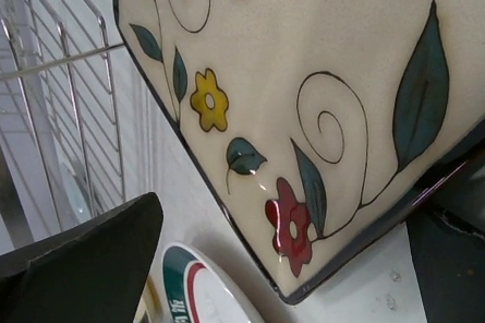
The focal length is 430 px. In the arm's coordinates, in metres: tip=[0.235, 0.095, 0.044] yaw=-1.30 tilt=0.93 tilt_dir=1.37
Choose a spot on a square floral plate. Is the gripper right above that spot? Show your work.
Square floral plate: at (332, 45)
Going straight down, the gripper lands at: (331, 186)
Gap right in the picture: about -0.008 m
Gap up in the picture: about 0.051 m
Picture right, in the arm's axes = (cos(yaw), sin(yaw)) = (cos(-1.30), sin(-1.30)) = (0.267, -0.964)
Picture up, in the arm's axes = (-sin(yaw), cos(yaw)) = (0.964, 0.267)
Move = gap right * picture right + gap up * picture up = -0.008 * (0.267, -0.964) + 0.051 * (0.964, 0.267) = (0.047, 0.021) m
New position = tip + move = (0.235, 0.095) + (0.047, 0.021) = (0.282, 0.116) m
Length of the move = sqrt(0.047^2 + 0.021^2) = 0.051 m
Lined up (within 0.02 m)? 0.051 >= 0.02, so no
